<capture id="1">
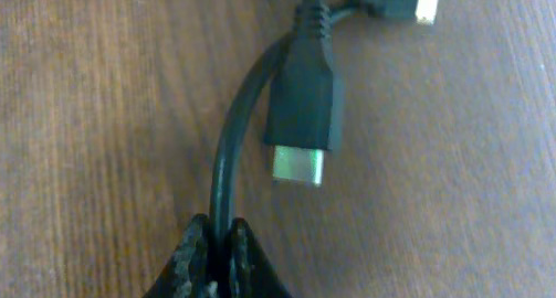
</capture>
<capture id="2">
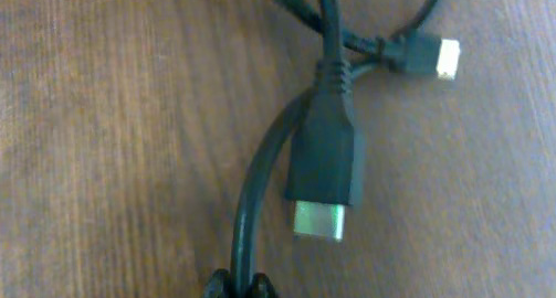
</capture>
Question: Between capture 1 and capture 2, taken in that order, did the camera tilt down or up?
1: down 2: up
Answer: 2

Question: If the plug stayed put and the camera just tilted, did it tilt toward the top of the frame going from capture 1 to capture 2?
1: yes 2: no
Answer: 1

